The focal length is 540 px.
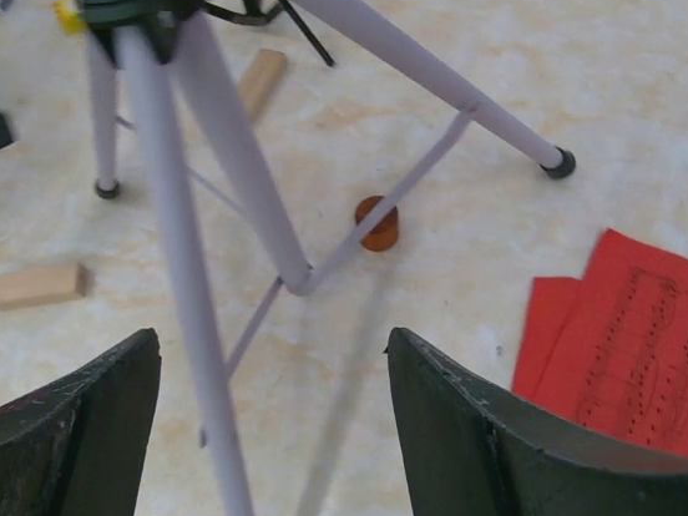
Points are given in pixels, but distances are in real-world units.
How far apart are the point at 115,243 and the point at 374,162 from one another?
21.5 cm

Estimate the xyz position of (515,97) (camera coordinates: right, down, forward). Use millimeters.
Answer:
(130, -123, 430)

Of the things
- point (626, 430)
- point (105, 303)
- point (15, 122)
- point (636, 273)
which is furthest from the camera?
point (15, 122)

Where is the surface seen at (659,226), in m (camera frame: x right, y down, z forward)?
(0.204, -0.021, 0.372)

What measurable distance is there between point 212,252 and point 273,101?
5.78 inches

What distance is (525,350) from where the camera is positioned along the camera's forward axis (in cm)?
34.4

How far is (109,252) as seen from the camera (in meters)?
0.41

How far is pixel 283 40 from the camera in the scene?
0.49 metres

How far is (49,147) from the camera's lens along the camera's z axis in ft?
1.54

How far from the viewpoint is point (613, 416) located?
1.057 ft

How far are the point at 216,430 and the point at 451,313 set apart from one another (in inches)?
7.90

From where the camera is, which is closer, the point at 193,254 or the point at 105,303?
the point at 193,254

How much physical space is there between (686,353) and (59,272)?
424mm

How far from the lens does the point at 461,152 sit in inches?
16.29

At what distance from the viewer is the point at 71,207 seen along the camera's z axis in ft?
1.43

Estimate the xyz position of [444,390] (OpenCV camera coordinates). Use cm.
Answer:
(1.8, 2.5, 10.2)

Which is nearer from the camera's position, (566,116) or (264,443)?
(264,443)

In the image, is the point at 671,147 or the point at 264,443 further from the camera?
the point at 671,147

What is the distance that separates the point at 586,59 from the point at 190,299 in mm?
393

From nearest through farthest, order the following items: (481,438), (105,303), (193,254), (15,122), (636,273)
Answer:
(481,438) → (193,254) → (636,273) → (105,303) → (15,122)

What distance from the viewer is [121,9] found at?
12.6cm

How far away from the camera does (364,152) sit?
424 millimetres

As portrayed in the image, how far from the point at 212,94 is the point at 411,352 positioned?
121mm
